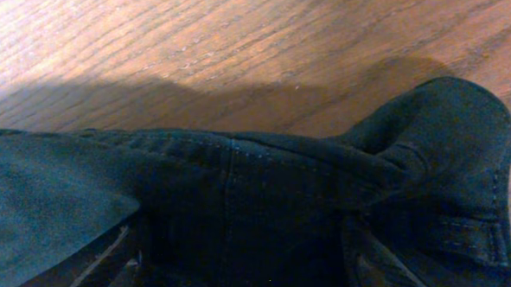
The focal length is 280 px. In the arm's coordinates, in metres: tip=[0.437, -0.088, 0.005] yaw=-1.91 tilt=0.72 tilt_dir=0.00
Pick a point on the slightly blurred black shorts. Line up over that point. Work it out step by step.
Slightly blurred black shorts: at (271, 210)
Where the gripper would land: (248, 231)
Gap right in the image: about 0.009 m
Gap up in the image: about 0.007 m
Image right, in the arm's axes = (cos(yaw), sin(yaw)) = (cos(-1.91), sin(-1.91)) = (-0.333, -0.943)
Image up, in the arm's axes = (-sin(yaw), cos(yaw)) = (0.943, -0.333)
Move = gap right * image right + gap up * image up = 0.009 * (-0.333, -0.943) + 0.007 * (0.943, -0.333) = (0.004, -0.011) m
Target = tip + move = (0.437, -0.088) + (0.004, -0.011) = (0.441, -0.099) m
Length of the move = sqrt(0.004^2 + (-0.011)^2) = 0.012 m
Lined up before moving (within 0.02 m)? 0.012 < 0.02, so yes
